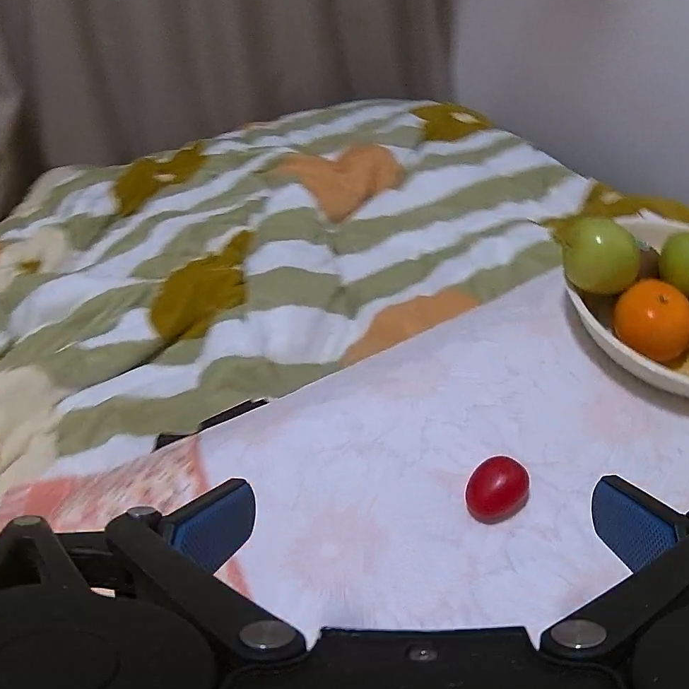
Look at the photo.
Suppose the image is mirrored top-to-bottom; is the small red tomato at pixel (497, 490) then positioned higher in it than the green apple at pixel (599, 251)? Yes.
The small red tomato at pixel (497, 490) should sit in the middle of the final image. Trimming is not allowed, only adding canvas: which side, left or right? Right.
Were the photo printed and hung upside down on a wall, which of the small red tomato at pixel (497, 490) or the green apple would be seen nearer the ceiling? The small red tomato.
